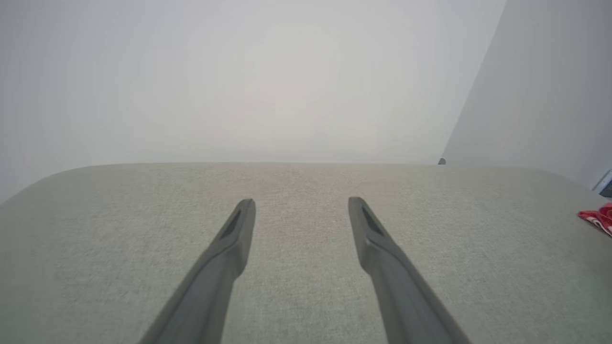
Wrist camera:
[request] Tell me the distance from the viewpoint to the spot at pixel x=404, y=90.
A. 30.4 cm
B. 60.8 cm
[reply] B.
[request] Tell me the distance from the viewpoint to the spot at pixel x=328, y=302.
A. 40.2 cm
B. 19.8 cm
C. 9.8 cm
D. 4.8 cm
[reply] B.
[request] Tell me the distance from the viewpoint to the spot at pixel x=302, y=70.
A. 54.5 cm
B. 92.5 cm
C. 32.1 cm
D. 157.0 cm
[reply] A.
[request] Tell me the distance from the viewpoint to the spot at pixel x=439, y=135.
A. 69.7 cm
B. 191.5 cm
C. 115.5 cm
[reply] A.
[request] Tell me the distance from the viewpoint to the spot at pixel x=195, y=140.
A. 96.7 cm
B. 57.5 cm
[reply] B.
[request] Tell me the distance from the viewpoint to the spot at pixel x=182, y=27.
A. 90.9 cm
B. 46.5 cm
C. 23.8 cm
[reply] B.
